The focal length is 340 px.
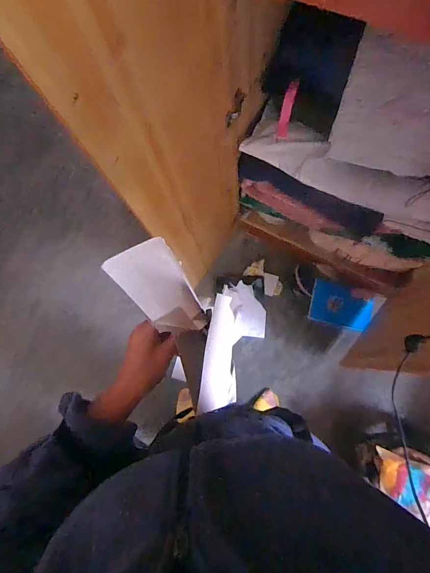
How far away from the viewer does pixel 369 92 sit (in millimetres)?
735

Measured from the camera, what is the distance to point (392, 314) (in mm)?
1210

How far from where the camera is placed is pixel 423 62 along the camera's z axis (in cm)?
66.9

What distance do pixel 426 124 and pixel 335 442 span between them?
1.061 m

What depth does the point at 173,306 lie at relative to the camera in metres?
0.428

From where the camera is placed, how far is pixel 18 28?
0.908 ft

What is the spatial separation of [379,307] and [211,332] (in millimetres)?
1050

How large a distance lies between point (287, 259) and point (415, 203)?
0.570m

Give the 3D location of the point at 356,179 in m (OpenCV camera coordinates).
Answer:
(0.373, -0.281, 0.879)

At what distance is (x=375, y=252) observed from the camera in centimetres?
107.8

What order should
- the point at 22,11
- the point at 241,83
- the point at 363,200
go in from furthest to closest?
the point at 363,200, the point at 241,83, the point at 22,11

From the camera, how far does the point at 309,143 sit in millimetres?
856

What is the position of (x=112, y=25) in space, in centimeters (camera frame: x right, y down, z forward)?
(-11.4, -29.1, 35.8)

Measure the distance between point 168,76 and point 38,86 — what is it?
0.722 ft

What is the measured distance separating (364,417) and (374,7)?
120.3cm

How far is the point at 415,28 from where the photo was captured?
25.35 inches

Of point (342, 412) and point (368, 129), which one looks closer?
point (368, 129)

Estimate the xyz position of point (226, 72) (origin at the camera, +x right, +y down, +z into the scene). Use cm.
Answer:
(2.1, -40.4, 61.4)

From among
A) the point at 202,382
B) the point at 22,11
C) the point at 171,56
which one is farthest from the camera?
the point at 171,56

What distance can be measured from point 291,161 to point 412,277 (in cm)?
58.4

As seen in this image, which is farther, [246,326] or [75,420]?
[246,326]

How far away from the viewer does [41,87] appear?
329 millimetres

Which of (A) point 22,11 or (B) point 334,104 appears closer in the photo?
(A) point 22,11
